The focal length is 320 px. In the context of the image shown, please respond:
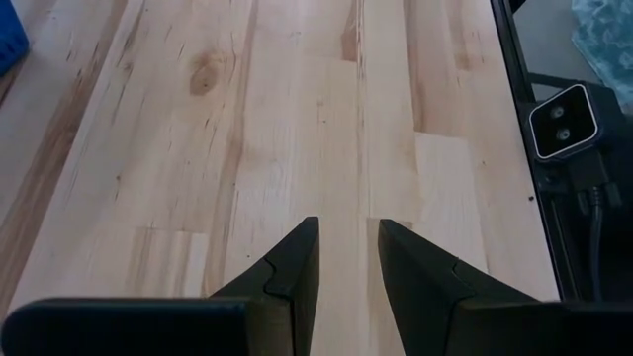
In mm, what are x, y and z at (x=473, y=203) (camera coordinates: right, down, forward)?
(109, 16, 225)

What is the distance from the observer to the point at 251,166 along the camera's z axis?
203 mm

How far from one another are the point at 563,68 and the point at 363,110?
6.426ft

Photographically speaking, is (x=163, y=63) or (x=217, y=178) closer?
(x=217, y=178)

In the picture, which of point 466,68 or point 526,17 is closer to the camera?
point 466,68

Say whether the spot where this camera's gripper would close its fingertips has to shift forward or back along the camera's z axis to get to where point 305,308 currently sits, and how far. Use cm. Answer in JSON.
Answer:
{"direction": "back", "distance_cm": 3.6}

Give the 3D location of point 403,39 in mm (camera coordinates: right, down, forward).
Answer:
(72, -121, 273)

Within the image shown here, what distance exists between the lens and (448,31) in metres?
0.287

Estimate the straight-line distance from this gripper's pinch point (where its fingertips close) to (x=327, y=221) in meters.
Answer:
0.090

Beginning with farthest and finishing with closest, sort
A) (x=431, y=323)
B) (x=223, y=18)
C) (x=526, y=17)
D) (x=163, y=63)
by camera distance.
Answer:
1. (x=526, y=17)
2. (x=223, y=18)
3. (x=163, y=63)
4. (x=431, y=323)

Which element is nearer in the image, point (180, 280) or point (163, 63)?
point (180, 280)

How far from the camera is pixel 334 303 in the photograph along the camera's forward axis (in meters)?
0.182

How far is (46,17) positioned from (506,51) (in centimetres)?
36.6

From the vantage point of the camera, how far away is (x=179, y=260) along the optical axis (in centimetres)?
17.5

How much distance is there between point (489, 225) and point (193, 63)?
0.236m

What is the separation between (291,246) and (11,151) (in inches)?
7.73

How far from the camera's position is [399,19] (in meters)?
0.282

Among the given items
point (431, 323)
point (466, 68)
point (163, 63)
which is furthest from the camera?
point (466, 68)

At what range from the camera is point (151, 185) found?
187mm

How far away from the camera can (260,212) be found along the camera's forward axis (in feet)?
0.635

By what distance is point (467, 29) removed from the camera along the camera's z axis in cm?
29.3

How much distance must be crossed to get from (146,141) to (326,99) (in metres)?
0.123

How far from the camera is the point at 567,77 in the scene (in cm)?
163.1

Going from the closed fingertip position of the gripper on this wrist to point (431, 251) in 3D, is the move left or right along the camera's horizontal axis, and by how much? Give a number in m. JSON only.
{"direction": "right", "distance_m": 0.018}

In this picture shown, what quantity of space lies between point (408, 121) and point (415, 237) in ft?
0.555

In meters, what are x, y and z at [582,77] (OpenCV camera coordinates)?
(1.385, -0.540, 1.664)

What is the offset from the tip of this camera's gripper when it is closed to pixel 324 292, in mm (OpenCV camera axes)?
(-7, 45, 74)
